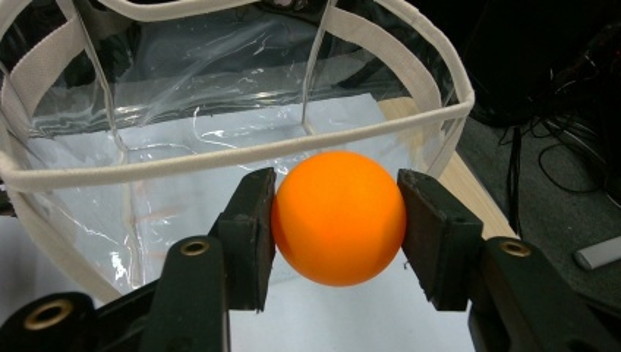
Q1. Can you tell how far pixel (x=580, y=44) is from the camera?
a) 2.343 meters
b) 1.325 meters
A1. b) 1.325 meters

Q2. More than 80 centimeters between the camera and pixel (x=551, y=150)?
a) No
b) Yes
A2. b) Yes

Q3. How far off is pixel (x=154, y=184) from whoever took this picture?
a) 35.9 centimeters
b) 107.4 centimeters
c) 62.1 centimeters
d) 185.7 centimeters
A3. a) 35.9 centimeters

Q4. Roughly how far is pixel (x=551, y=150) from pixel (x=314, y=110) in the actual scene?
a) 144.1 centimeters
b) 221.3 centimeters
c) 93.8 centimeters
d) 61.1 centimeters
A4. a) 144.1 centimeters

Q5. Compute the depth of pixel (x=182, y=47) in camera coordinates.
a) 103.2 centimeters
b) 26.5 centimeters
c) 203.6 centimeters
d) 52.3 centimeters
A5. b) 26.5 centimeters

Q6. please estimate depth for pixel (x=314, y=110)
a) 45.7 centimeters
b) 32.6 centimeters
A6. a) 45.7 centimeters

